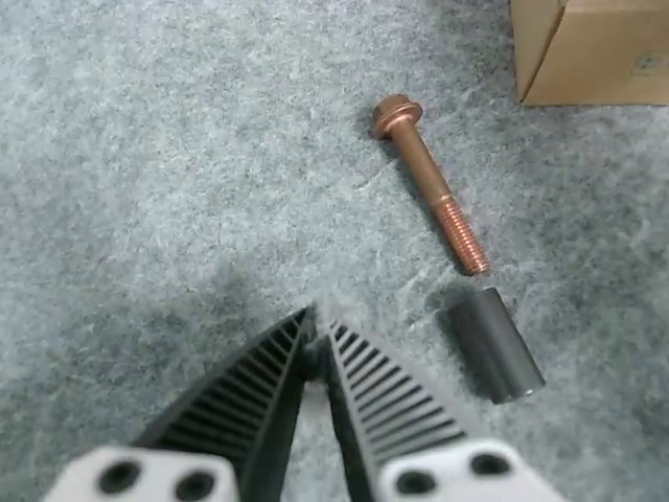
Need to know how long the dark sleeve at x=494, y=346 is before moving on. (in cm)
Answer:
3.4
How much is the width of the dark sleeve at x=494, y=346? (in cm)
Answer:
1.9
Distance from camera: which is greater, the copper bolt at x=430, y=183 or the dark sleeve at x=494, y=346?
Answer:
copper bolt
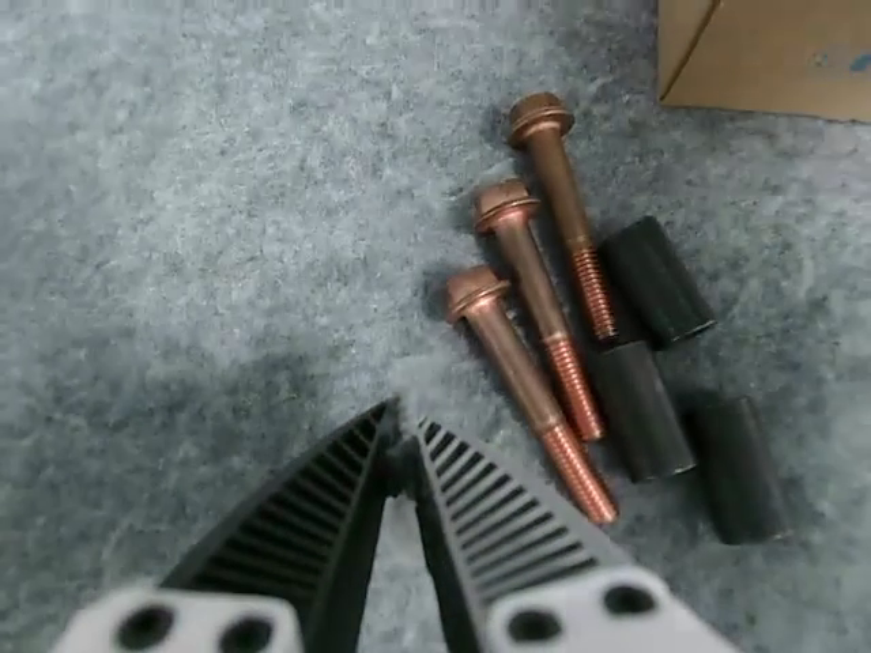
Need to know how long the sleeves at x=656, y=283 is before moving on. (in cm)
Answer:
3.3
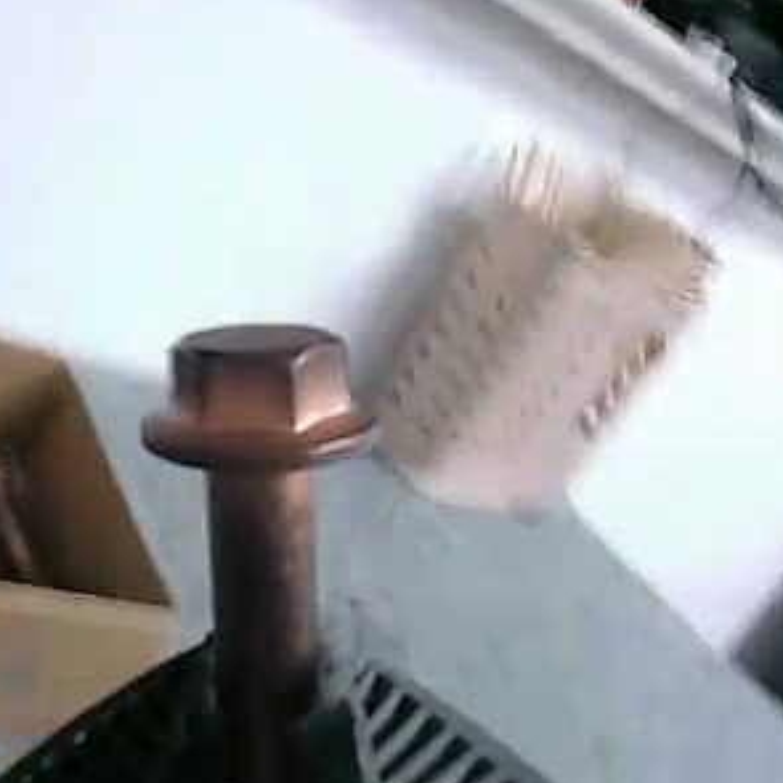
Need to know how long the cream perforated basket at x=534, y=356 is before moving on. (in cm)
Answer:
17.8
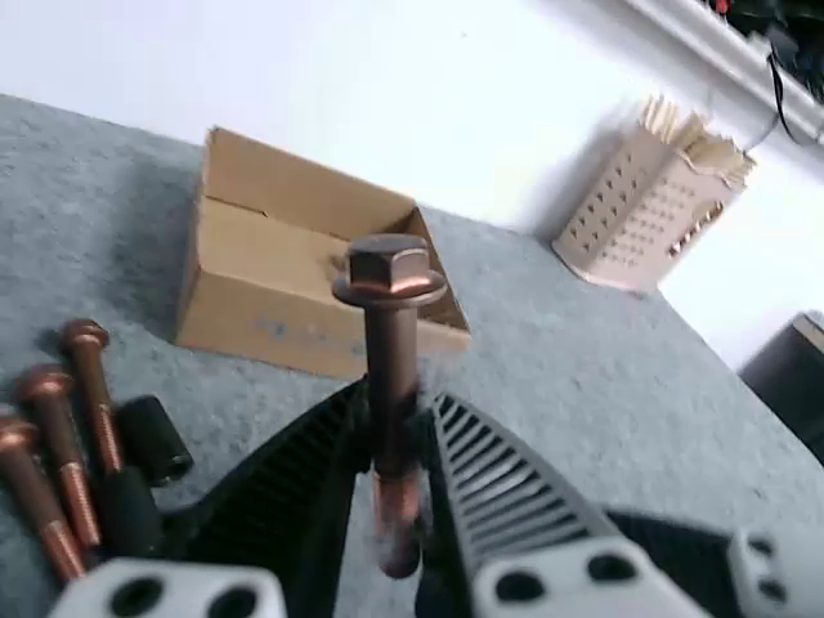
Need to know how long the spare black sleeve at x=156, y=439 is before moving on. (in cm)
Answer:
3.6
